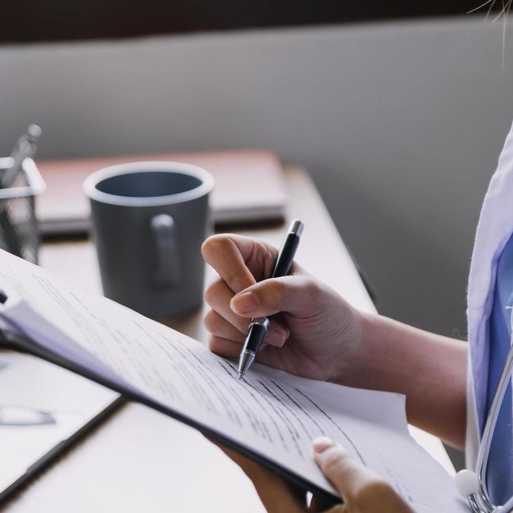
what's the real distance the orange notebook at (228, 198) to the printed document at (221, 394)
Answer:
About 448 mm.
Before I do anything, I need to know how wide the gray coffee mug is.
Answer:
Something like 74 mm.
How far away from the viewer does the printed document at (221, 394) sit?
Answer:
I'd estimate 570 mm.
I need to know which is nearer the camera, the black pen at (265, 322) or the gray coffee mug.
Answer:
The black pen, by the look of it.
